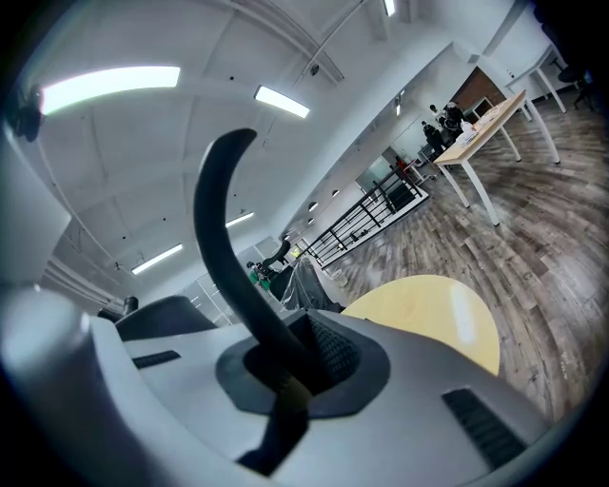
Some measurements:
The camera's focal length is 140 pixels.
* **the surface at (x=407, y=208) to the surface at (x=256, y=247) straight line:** 494 cm
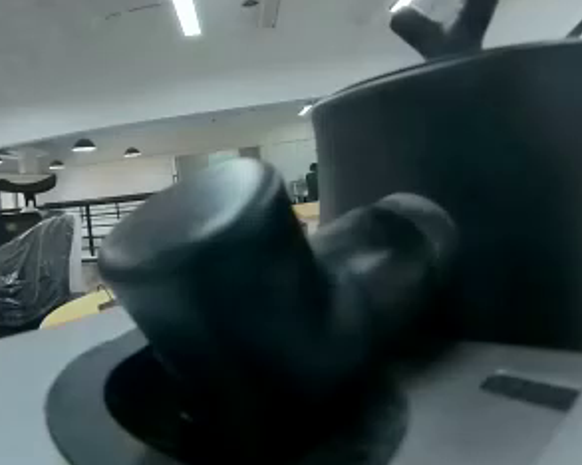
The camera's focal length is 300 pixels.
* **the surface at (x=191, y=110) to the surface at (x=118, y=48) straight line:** 162 cm
